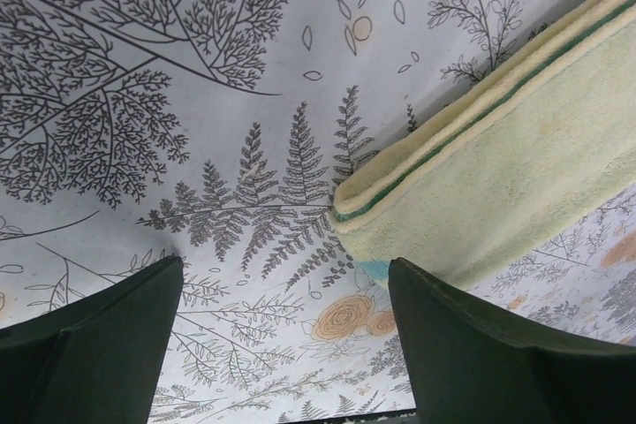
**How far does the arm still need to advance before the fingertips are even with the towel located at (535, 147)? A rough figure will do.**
I'd say 5 cm.

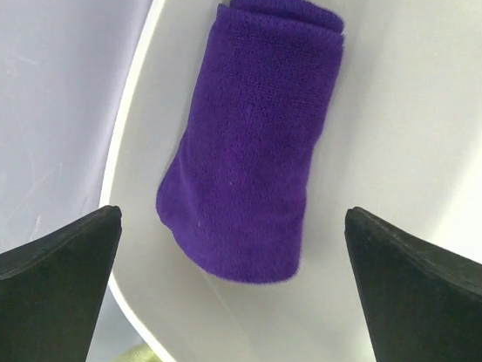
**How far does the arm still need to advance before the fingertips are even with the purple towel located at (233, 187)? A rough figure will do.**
I'd say 3 cm.

